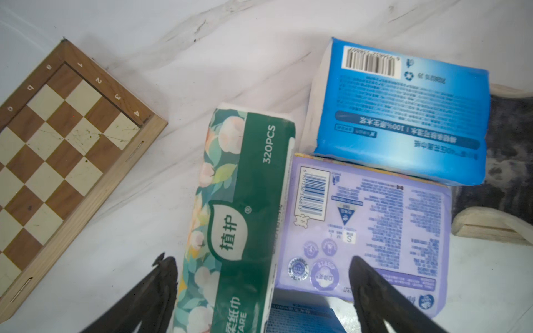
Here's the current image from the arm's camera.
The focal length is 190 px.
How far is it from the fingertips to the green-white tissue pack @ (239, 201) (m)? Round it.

0.04 m

